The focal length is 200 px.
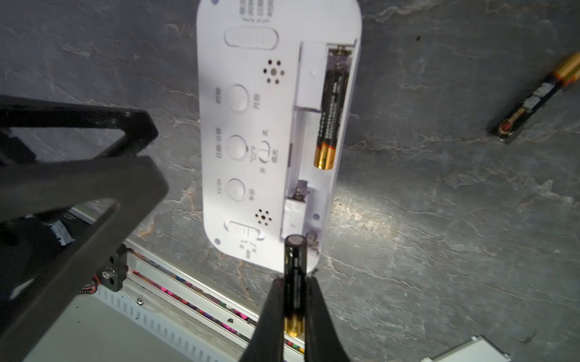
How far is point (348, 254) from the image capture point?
0.526ft

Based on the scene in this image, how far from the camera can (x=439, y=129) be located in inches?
4.74

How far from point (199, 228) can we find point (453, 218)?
206 millimetres

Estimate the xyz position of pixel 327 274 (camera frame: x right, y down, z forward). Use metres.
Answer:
(0.030, 0.077, 0.171)

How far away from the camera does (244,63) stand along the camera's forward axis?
0.093 m

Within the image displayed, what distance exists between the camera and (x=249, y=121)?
101mm

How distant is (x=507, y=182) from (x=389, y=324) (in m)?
0.131

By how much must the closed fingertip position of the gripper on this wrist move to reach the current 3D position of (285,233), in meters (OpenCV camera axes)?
(-0.004, -0.020, 0.019)

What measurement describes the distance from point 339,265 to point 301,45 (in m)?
0.147

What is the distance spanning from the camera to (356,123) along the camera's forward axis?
131 millimetres

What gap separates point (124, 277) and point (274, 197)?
0.269 metres

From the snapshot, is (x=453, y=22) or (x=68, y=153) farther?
(x=68, y=153)

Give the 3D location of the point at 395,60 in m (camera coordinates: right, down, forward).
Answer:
(0.059, -0.062, 0.116)

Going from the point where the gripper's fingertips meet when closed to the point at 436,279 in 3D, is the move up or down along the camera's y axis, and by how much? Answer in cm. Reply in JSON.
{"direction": "down", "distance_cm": 2.0}

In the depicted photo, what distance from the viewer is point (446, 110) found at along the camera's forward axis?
11.7 centimetres

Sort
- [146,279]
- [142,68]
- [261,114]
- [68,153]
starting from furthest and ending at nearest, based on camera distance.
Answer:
[146,279] → [68,153] → [142,68] → [261,114]

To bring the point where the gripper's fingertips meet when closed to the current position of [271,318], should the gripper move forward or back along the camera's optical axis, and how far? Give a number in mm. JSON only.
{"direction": "back", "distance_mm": 23}

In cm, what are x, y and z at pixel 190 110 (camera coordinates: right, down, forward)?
(-8.0, -4.8, 16.1)

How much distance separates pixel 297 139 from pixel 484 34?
0.108 meters

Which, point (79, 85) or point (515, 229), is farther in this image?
point (79, 85)

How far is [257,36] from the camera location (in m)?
0.089

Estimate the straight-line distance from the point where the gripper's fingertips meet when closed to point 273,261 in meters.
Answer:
0.029

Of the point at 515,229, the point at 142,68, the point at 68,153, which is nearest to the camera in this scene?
the point at 515,229

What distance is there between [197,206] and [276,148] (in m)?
0.126

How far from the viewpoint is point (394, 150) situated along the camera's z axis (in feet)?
0.427

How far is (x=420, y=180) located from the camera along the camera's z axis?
131 millimetres

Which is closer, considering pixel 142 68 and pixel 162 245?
pixel 142 68
